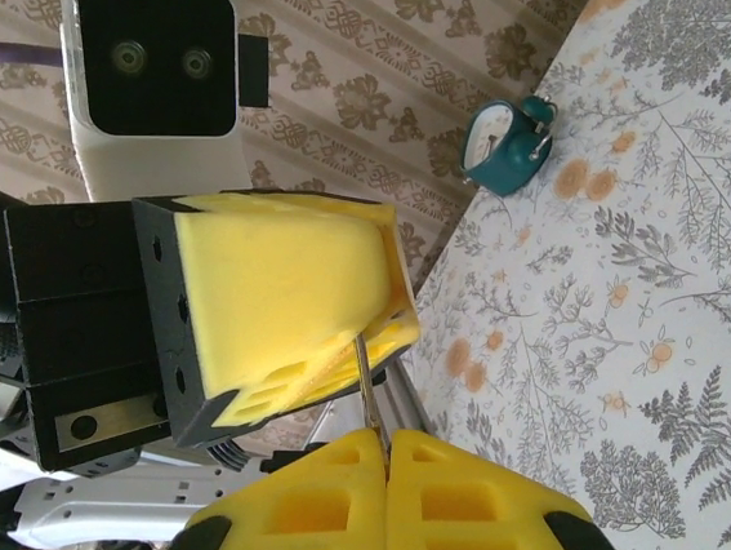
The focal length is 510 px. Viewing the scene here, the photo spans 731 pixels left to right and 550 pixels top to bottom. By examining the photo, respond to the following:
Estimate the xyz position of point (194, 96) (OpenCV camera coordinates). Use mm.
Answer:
(-51, -53, 148)

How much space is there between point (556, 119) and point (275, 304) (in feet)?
1.622

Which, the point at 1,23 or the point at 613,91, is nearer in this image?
the point at 613,91

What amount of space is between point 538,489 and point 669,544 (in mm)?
270

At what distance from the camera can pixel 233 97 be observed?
0.154 m

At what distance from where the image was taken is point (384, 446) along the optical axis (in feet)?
0.275

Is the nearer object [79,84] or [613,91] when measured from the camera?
[79,84]

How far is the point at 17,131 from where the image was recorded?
54.3 centimetres

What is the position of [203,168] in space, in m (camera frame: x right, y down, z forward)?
(-0.050, -0.033, 0.157)

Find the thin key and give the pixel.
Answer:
(364, 375)

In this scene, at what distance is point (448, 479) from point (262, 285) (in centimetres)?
4.4

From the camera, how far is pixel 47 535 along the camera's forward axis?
0.385 m

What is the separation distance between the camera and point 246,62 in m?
0.155

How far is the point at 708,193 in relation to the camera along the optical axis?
1.053 feet

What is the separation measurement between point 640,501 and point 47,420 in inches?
12.06

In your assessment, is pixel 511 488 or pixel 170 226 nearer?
pixel 511 488

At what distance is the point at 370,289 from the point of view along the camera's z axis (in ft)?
0.285

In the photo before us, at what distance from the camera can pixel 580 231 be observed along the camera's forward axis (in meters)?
0.416
